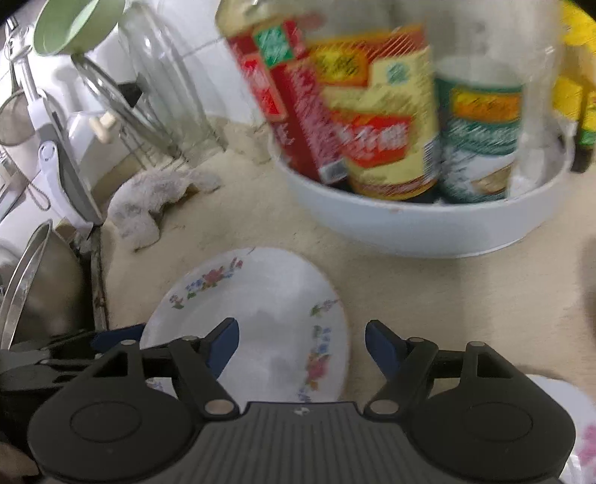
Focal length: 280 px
Prompt: Checking: how far is point 284,400 from my camera right now? In centimeters, please.
Response: 14.8 cm

Prompt: Work out which of point 103,249 and point 289,59 is closer to the camera.
Response: Point 289,59

Prompt: So which is further, point 470,126 or point 178,257?
Response: Point 178,257

Prompt: In this picture, how far from the camera is point 388,210? In centimeters, please.
Response: 15.5 cm

Prompt: Can you measure point 289,59 to point 284,400? In centimeters, please.
Response: 20.0 cm

